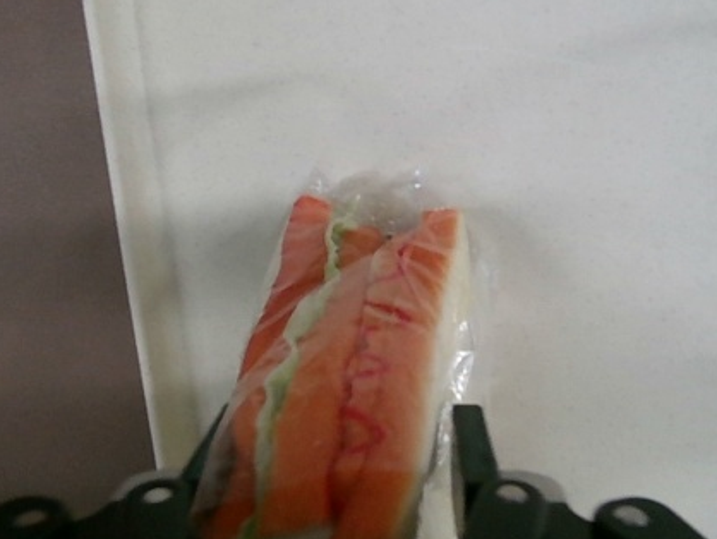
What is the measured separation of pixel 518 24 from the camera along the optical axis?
0.193 meters

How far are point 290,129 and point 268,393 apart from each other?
9.7cm

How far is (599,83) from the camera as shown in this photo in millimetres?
194

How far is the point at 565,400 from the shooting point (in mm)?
215

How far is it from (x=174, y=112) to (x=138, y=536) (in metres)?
0.141

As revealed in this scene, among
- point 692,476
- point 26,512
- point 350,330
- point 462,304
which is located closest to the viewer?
point 26,512

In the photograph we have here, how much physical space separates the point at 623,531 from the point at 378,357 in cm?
6.1

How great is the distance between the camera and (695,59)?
188 mm

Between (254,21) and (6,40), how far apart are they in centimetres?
8.3

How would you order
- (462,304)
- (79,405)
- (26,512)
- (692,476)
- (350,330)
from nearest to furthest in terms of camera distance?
(26,512)
(350,330)
(462,304)
(692,476)
(79,405)

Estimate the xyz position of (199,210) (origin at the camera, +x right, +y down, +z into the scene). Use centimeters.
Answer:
(-5.1, -2.0, 21.9)

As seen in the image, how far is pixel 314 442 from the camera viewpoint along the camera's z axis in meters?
0.132

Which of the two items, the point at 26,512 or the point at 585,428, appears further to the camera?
the point at 585,428

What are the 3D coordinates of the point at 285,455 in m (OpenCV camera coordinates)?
(-0.014, 0.035, 0.130)

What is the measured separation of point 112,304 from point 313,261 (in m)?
0.089

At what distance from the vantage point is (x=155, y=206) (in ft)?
0.722

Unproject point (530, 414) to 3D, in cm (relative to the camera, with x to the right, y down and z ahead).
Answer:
(5.7, 4.7, 21.8)

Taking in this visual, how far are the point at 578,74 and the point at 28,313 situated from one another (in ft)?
0.655

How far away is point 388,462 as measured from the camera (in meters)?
0.133

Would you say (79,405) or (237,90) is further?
(79,405)

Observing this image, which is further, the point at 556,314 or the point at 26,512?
the point at 556,314

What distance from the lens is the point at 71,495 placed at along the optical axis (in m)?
0.251

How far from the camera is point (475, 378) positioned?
218 millimetres
